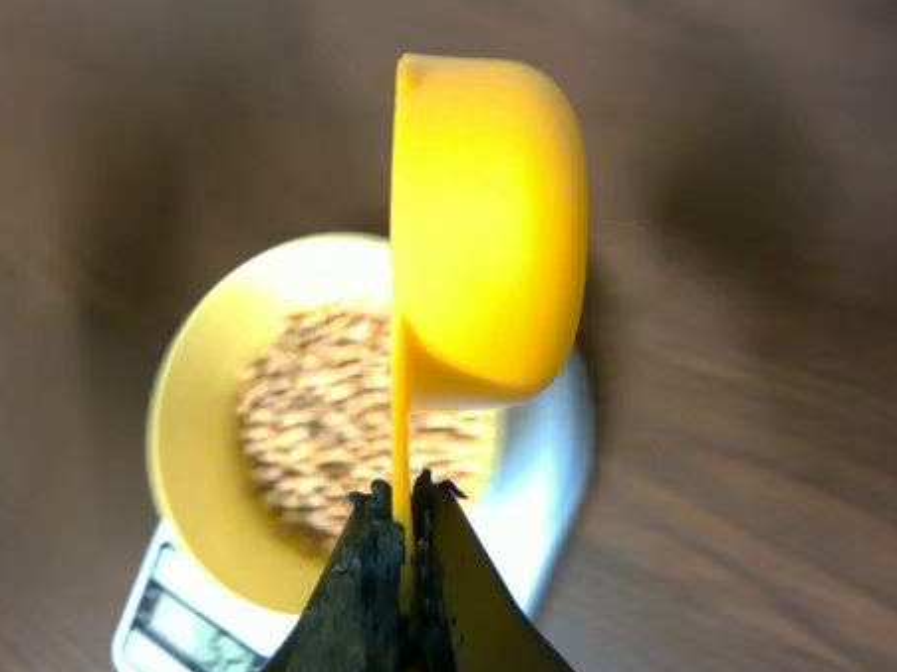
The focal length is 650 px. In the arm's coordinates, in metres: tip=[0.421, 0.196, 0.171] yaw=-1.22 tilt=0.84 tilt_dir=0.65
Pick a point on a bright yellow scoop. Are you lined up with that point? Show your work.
Bright yellow scoop: at (489, 195)
Going straight down, the gripper lands at: (520, 558)
Offset right in the picture ≈ 0.020 m (measured parallel to the ground, though from here the point appears left of the landing spot)
Offset up in the picture ≈ 0.049 m
Picture right, in the arm's axes = (cos(yaw), sin(yaw)) = (cos(-1.22), sin(-1.22)) = (0.344, -0.939)
Picture up, in the arm's axes = (-sin(yaw), cos(yaw)) = (0.939, 0.344)
Move = offset right * picture right + offset up * picture up = 0.020 * (0.344, -0.939) + 0.049 * (0.939, 0.344) = (0.053, -0.002) m
New position = tip + move = (0.421, 0.196) + (0.053, -0.002) = (0.474, 0.194) m
Distance to move = sqrt(0.053^2 + (-0.002)^2) = 0.053 m
Lined up (within 0.02 m)? 0.053 >= 0.02, so no
